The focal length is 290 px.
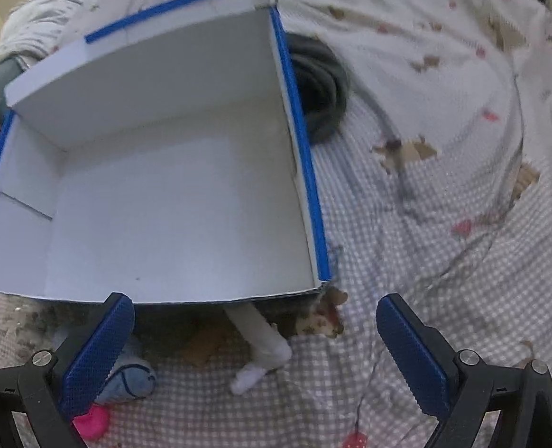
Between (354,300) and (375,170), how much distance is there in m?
0.14

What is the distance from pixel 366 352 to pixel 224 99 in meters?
0.29

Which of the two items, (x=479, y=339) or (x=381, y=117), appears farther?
(x=381, y=117)

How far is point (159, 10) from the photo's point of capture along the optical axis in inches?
14.36

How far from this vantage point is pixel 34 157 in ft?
0.91

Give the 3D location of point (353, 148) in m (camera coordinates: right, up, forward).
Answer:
(0.086, 0.082, 0.306)

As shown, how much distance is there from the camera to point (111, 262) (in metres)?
0.28

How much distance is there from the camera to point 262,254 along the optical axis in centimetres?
26.3

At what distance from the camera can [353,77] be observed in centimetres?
35.0

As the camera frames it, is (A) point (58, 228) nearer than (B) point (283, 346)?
No

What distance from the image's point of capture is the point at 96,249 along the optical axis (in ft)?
0.94

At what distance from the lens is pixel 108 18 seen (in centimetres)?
63.3

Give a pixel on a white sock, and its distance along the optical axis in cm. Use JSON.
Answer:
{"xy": [262, 350], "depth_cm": 18.4}

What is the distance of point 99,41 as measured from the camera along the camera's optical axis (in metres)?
0.38

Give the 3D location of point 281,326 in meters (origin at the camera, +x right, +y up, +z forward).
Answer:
(0.005, -0.082, 0.224)

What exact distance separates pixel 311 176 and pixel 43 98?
1.063ft

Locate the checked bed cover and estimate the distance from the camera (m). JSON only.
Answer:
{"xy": [425, 264], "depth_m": 0.209}

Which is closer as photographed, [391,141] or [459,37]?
[391,141]

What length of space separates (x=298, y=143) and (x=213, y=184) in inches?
5.86
